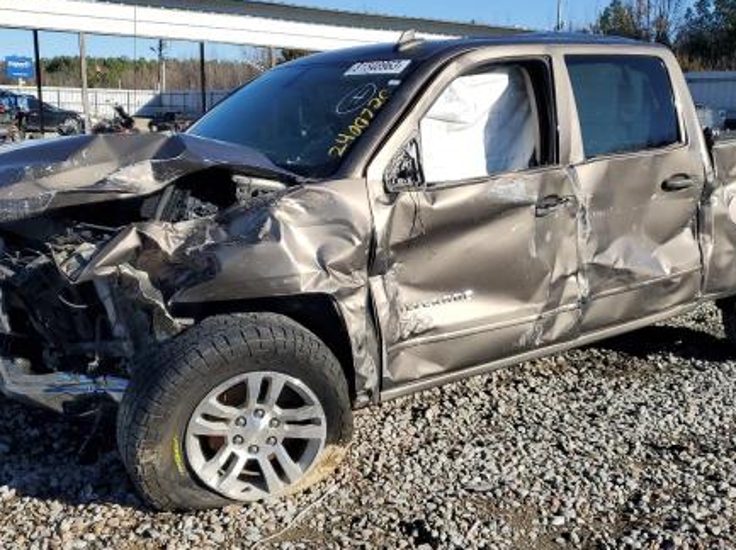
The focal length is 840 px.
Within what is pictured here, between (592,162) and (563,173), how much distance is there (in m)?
0.22

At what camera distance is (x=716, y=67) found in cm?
3834

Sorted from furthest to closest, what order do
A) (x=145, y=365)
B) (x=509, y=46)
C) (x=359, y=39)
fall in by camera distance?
(x=359, y=39)
(x=509, y=46)
(x=145, y=365)

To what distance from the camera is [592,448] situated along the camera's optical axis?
12.7 feet

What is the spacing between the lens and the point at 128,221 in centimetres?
347

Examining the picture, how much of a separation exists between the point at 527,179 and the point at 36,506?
251 cm

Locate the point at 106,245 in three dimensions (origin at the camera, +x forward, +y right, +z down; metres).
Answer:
(3.12, -0.95, -0.11)

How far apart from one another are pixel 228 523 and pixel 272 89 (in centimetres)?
231

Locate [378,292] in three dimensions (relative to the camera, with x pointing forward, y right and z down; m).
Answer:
(3.48, 0.04, 0.07)

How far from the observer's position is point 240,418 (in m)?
3.27

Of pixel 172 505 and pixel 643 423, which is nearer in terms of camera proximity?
pixel 172 505

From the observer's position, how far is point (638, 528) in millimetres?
3158

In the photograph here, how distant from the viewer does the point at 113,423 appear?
12.8ft

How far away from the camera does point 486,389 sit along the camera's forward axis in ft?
15.3

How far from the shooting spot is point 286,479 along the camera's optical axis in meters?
3.41

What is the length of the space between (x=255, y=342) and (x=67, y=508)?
1055 millimetres

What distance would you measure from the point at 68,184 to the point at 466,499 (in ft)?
6.53

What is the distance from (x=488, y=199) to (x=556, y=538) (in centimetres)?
148

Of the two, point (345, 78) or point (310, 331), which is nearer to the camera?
point (310, 331)

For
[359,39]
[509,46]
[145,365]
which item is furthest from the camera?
[359,39]

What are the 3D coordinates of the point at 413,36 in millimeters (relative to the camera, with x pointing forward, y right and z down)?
(4291, 234, -1211)

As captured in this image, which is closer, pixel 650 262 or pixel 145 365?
pixel 145 365

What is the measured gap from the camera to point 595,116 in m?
4.22
